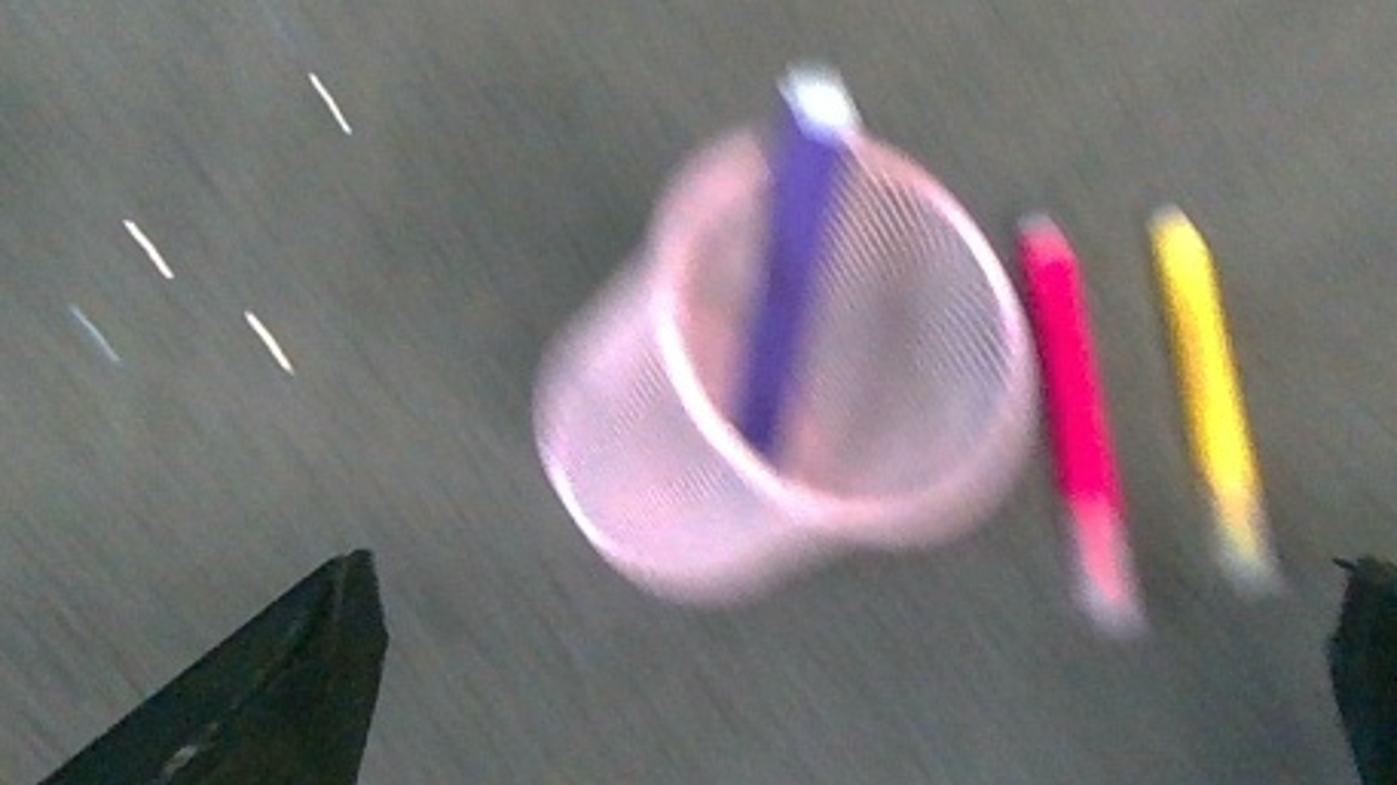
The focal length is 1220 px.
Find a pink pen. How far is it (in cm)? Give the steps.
Pixel: (1056, 288)
Edge pixels: (1040, 219), (1114, 631)
Apparent size = sqrt((1114 - 1040)^2 + (631 - 219)^2) = 419 px
Real size: about 14.2 cm
Distance from the camera = focal length * real size / apparent size = 1220 * 14.2 / 419 = 41.3 cm
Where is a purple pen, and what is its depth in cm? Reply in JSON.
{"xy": [817, 117], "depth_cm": 24.2}
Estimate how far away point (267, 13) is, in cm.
33.5
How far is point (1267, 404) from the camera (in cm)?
43.9
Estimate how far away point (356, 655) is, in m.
0.096
